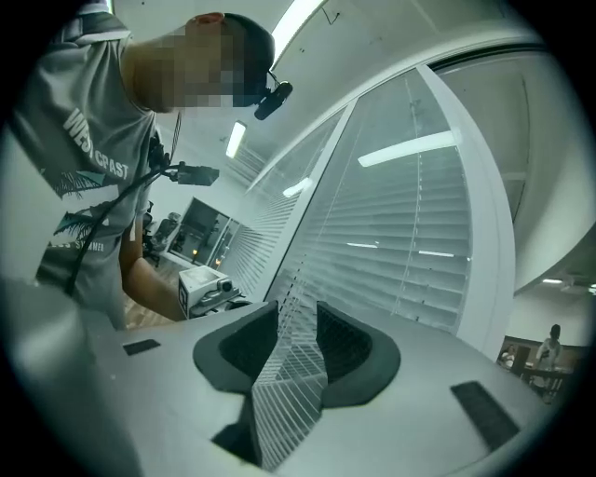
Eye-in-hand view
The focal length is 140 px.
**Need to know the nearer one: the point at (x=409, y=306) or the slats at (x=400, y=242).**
point at (x=409, y=306)

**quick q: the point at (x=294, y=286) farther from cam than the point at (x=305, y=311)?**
Yes.

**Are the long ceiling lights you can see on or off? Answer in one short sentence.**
The ceiling lights are on.

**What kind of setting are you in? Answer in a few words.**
Indoors, beside a glass partition

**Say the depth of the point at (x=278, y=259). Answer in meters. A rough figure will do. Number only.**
0.43

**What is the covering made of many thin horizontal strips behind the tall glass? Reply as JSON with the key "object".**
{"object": "window blinds"}

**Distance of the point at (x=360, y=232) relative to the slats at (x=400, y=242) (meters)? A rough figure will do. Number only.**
0.09

